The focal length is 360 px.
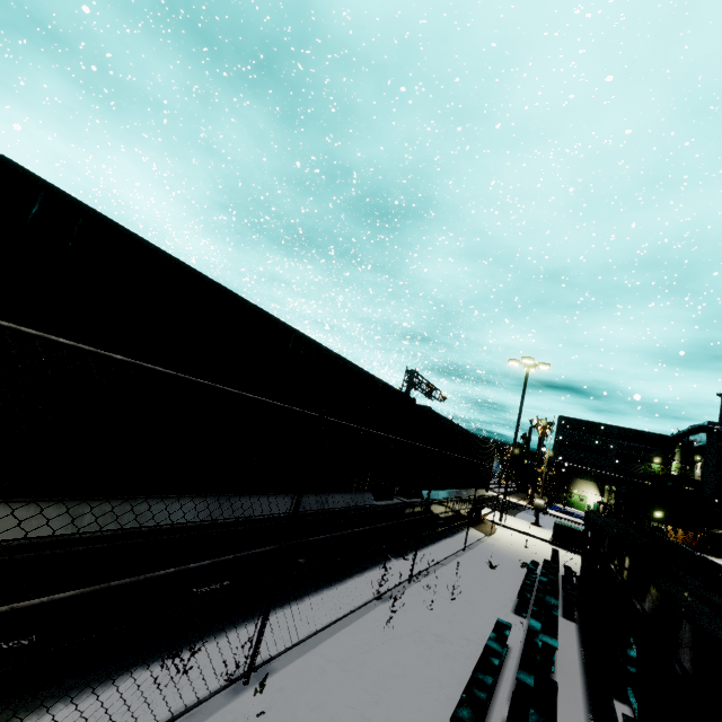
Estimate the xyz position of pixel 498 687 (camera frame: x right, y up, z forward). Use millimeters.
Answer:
(2016, -4803, 5309)

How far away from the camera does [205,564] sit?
3350 mm

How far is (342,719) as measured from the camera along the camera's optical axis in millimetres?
3965

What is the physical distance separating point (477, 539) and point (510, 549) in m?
1.76

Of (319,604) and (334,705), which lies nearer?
(334,705)

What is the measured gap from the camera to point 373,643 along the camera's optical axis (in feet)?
18.3

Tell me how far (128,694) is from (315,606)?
3065 millimetres

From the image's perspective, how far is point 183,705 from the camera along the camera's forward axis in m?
3.47

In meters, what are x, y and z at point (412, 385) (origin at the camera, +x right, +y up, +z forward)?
(4.19, -1.98, 29.44)

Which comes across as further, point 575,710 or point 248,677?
point 575,710

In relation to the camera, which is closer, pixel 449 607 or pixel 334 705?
pixel 334 705

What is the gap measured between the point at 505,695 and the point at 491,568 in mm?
6651

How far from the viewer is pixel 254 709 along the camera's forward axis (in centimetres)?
378

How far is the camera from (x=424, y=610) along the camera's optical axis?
7191 millimetres

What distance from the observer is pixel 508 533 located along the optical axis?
62.4ft

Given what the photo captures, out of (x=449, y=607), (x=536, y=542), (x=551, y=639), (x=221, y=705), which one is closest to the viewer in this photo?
(x=221, y=705)

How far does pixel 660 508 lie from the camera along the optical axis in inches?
1703

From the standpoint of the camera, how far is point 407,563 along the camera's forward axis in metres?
9.36

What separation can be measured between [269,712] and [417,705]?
1913mm

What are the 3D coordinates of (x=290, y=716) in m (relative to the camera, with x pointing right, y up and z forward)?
(-0.74, -3.76, 3.81)

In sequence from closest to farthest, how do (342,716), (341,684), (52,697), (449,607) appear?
(52,697) < (342,716) < (341,684) < (449,607)

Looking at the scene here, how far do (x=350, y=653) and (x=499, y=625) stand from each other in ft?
9.95

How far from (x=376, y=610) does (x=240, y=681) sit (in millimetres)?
3256
